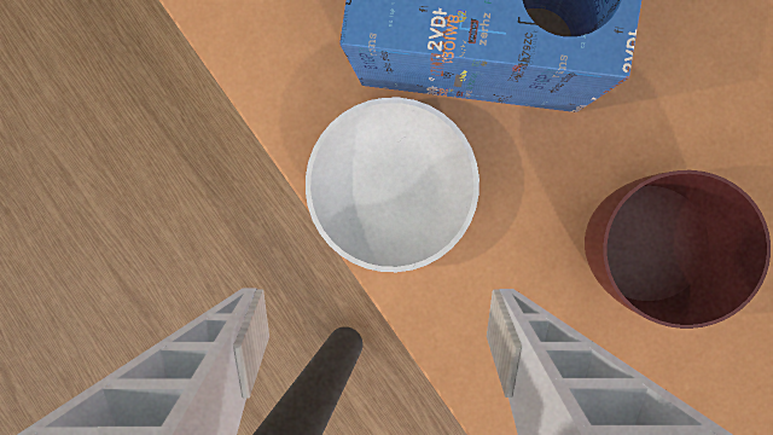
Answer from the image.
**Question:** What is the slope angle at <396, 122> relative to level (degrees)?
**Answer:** 44 deg

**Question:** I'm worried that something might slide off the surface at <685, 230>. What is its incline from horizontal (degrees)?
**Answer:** 0 deg

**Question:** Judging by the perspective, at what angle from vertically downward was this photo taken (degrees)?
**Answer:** 5 deg

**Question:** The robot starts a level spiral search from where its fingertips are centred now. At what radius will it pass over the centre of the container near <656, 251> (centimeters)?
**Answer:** 13.6 centimetres

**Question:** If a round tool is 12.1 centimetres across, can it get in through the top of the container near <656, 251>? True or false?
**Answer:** false

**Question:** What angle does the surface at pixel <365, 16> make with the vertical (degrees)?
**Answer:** 90 deg

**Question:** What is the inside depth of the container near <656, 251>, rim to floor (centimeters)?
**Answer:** 3.9 centimetres

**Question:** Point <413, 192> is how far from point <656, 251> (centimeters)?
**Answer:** 14.2 centimetres

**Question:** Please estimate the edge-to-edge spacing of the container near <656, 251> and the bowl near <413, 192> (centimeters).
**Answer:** 6.2 centimetres

